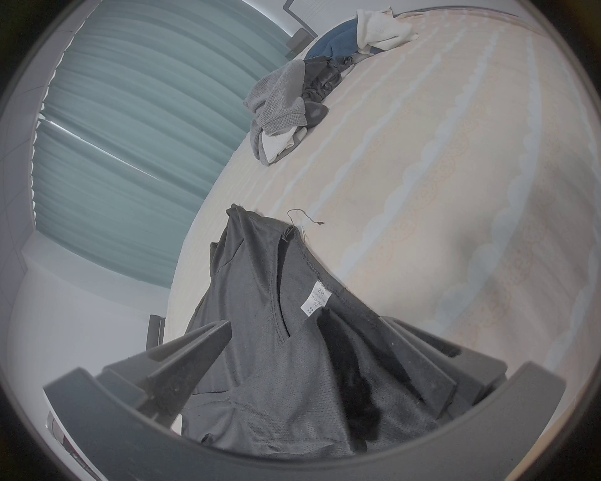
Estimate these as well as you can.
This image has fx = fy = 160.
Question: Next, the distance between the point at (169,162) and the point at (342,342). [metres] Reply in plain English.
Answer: From the point at (169,162) to the point at (342,342) it is 1.799 m.

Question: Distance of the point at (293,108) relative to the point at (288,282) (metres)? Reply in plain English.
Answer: Straight-line distance, the point at (288,282) to the point at (293,108): 0.278 m.

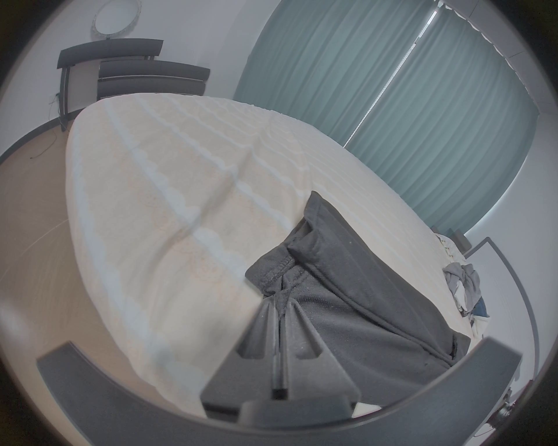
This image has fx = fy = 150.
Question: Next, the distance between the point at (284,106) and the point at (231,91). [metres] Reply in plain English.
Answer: From the point at (284,106) to the point at (231,91) it is 0.986 m.

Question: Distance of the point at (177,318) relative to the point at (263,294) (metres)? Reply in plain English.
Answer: Straight-line distance, the point at (263,294) to the point at (177,318): 0.059 m.

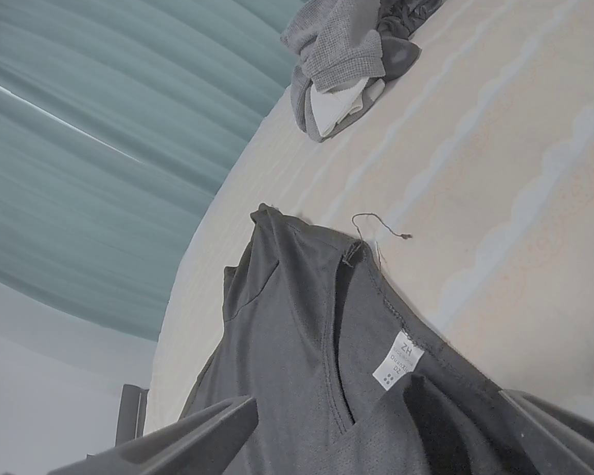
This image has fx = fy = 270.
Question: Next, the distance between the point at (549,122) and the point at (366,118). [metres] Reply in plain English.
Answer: From the point at (549,122) to the point at (366,118) it is 0.207 m.

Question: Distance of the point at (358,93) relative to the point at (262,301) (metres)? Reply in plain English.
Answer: Straight-line distance, the point at (262,301) to the point at (358,93): 0.254 m.

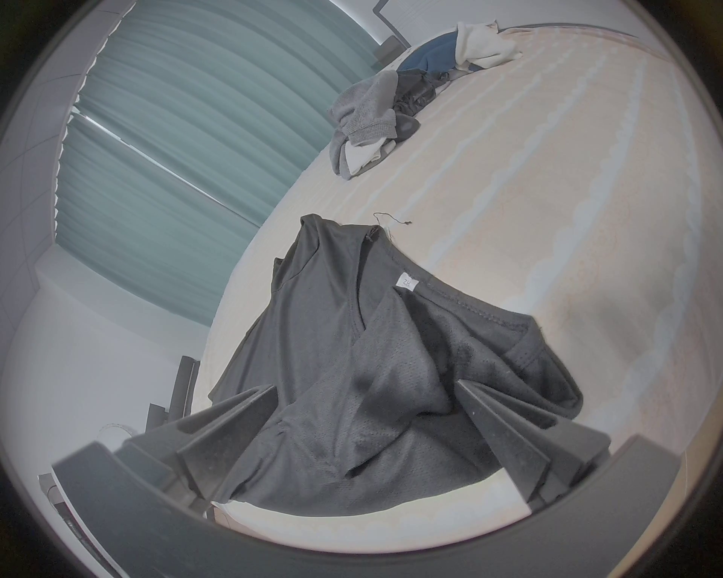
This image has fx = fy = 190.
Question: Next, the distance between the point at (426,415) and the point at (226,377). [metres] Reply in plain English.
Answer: From the point at (426,415) to the point at (226,377) it is 0.515 m.

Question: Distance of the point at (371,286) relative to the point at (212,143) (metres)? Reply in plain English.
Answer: Straight-line distance, the point at (212,143) to the point at (371,286): 1.762 m.

